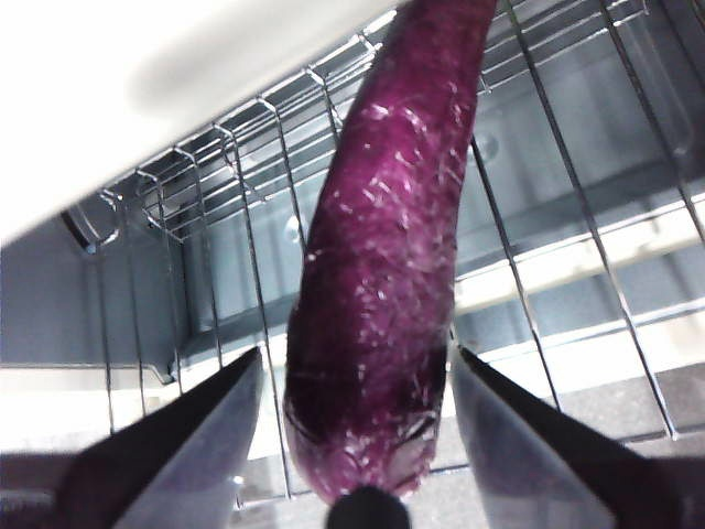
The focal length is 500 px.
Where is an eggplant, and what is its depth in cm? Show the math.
Position in the image: (380, 277)
Opposite edges: (309, 237), (455, 257)
Span in the image = √((455 - 309)² + (257 - 237)²) = 147 px
True span ≈ 3.4 cm
Distance = focal length · true span / span in the image = 500 · 3.4 / 147 = 11.6 cm
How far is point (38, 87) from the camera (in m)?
0.072
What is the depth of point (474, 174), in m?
0.213
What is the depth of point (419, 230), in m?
0.109
